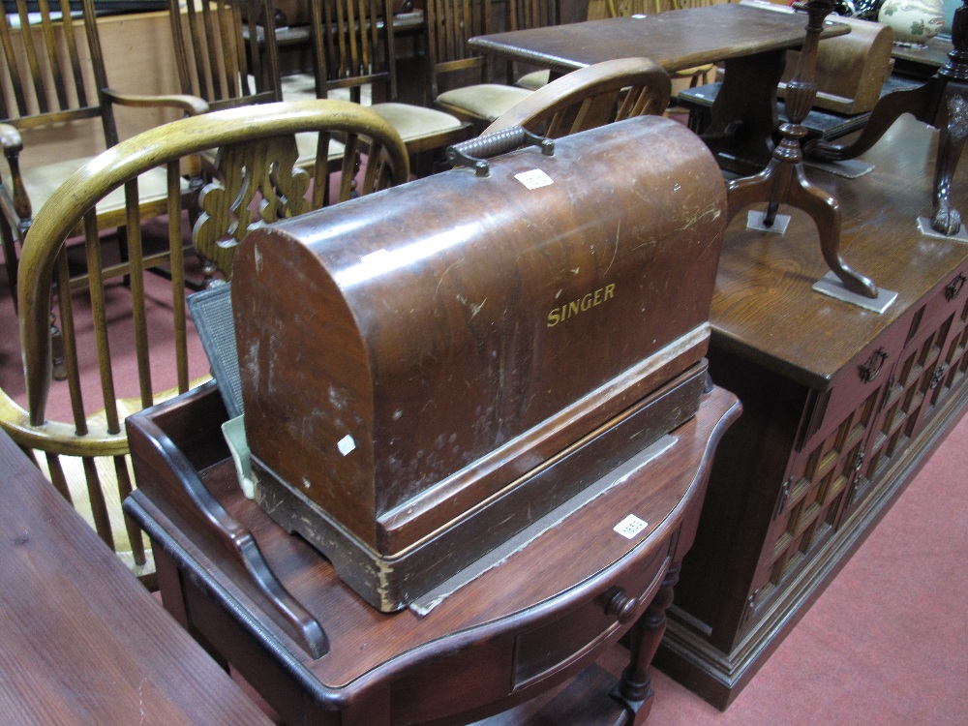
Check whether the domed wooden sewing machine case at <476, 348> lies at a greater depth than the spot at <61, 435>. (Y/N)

N

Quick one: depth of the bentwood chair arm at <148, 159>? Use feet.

It's about 4.2 ft away.

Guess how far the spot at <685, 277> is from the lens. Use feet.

I'd estimate 4.6 ft.

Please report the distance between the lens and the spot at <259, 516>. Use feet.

Looks like 4.4 ft.

